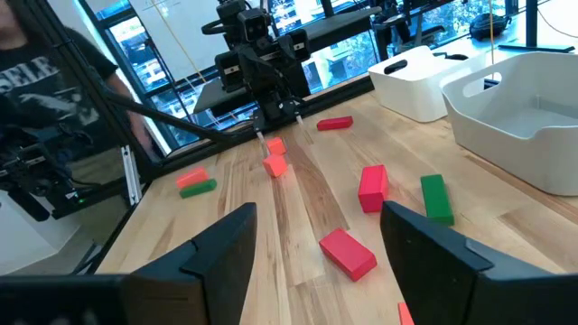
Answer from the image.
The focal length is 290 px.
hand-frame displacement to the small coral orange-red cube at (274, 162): Left: 5 centimeters; down: 13 centimeters; forward: 40 centimeters.
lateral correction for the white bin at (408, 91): Right.
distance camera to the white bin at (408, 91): 50 centimeters.
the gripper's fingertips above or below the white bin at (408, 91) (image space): Below.
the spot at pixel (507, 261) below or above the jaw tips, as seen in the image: Below.
